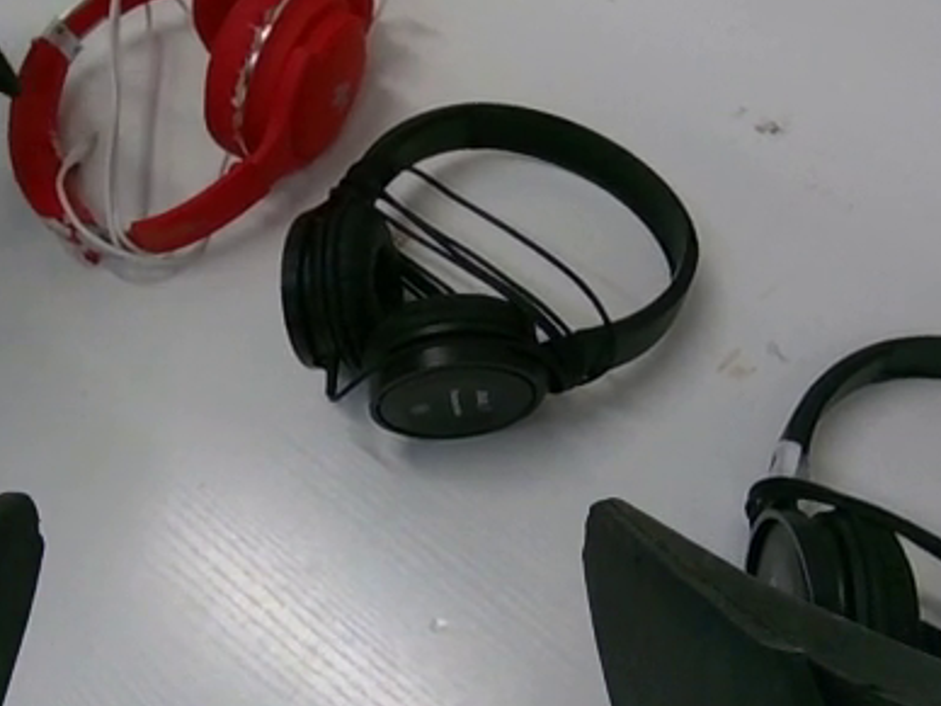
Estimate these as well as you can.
<question>In 3D, how far are the fingertips from the black headset at (459, 365), in cm?</question>
<answer>20.6cm.</answer>
